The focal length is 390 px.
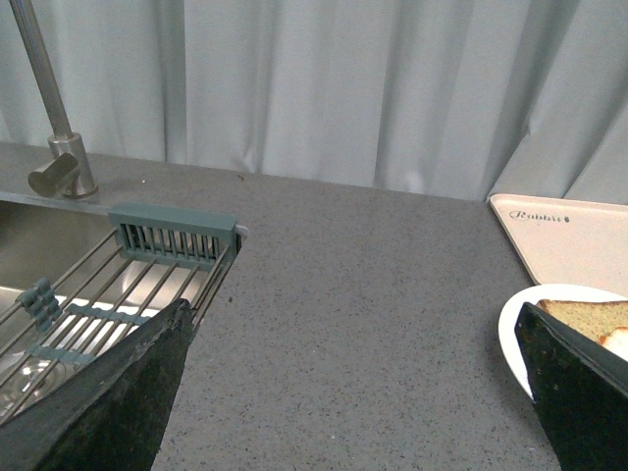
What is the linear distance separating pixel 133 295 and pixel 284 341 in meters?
0.21

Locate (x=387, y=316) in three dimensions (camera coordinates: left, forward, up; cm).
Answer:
(-8.2, 43.5, -8.4)

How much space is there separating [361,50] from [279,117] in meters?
0.17

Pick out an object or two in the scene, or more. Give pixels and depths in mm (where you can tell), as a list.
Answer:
- green-grey wire rack [148,264]
- plate [510,337]
- tap [54,137]: 570 mm

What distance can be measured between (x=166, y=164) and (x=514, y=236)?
611mm

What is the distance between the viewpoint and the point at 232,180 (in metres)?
0.70

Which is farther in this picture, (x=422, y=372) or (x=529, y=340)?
(x=422, y=372)

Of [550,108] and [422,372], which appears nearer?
[422,372]

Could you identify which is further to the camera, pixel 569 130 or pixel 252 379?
pixel 569 130

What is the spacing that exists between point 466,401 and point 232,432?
20.7 cm

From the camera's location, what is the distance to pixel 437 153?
25.47 inches

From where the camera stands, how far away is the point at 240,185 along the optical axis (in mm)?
681

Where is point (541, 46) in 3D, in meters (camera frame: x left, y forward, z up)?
(-0.323, 0.551, 0.276)

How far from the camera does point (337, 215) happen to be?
618mm

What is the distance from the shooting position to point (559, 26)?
52.6 centimetres

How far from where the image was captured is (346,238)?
56.5 cm

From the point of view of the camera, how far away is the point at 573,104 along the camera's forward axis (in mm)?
580

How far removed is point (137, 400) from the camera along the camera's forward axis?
75mm
